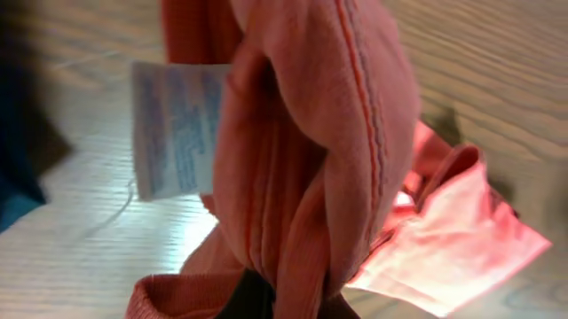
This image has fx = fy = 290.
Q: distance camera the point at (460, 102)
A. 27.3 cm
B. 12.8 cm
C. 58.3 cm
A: A.
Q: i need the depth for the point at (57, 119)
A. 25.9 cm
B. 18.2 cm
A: B.
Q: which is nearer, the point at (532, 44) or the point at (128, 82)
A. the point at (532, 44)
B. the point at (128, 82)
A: B.
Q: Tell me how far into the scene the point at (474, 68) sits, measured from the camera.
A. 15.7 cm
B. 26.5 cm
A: B.
